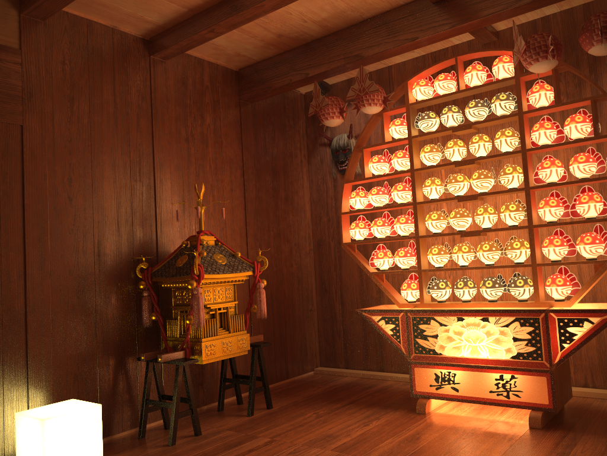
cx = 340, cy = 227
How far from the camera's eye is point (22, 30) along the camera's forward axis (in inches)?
113

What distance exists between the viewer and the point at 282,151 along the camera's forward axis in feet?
14.9

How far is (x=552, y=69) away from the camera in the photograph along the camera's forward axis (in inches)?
116

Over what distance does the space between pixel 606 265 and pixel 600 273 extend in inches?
2.0

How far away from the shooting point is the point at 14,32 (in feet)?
9.36

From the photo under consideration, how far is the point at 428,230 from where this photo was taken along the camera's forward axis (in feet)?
13.4

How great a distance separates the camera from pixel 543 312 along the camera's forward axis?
9.28 ft

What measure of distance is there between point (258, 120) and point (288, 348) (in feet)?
6.26

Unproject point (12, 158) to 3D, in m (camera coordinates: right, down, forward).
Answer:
(-1.74, -0.37, 2.79)

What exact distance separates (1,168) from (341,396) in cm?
253

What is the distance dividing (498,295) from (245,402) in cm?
191

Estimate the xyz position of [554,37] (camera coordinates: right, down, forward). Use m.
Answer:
(1.11, -0.99, 2.73)

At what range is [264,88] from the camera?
401 centimetres

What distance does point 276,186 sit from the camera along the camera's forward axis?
443cm

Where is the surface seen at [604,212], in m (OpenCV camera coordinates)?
(1.47, -0.09, 2.91)

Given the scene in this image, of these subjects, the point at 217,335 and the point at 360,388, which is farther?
the point at 360,388

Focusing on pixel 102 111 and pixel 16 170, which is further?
pixel 102 111

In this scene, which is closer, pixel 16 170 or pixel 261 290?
pixel 16 170

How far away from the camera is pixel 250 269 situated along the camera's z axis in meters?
3.34

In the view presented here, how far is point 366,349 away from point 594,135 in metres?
2.47

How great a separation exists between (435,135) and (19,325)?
2.64 m

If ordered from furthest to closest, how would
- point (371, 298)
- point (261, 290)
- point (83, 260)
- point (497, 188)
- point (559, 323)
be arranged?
point (371, 298) → point (497, 188) → point (261, 290) → point (83, 260) → point (559, 323)

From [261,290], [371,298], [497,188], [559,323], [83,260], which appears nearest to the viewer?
[559,323]
